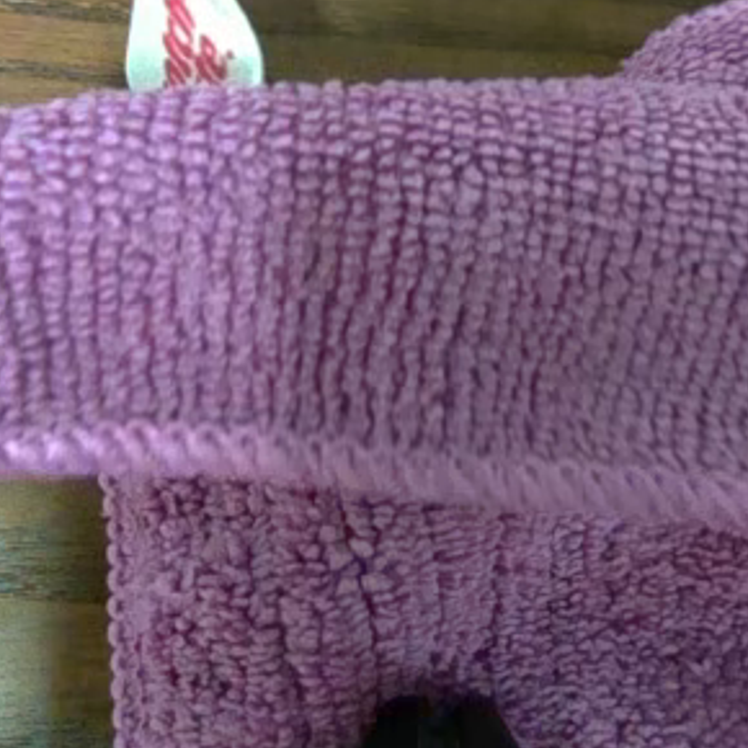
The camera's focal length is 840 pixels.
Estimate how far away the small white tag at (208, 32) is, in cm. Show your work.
Actual size ≈ 1.2 cm
Endpoints: (130, 32), (254, 32)
Apparent size = 254 − 130 = 124 px
Depth = focal length × actual size ÷ apparent size = 840 × 1.2 ÷ 124 = 8.1 cm
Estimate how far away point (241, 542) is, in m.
0.08
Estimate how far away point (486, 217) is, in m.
0.07
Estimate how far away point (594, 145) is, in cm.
7.4
